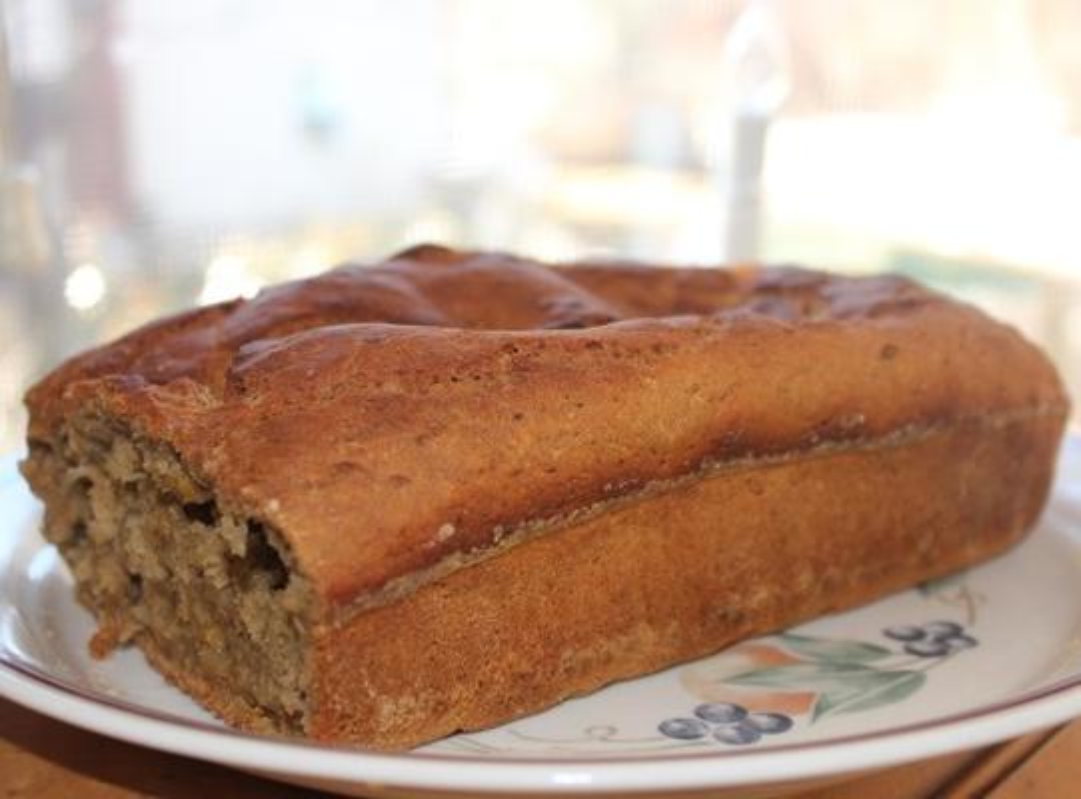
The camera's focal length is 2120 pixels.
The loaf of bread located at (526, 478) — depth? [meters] 0.375 m
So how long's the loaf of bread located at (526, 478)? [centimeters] 19.0 cm
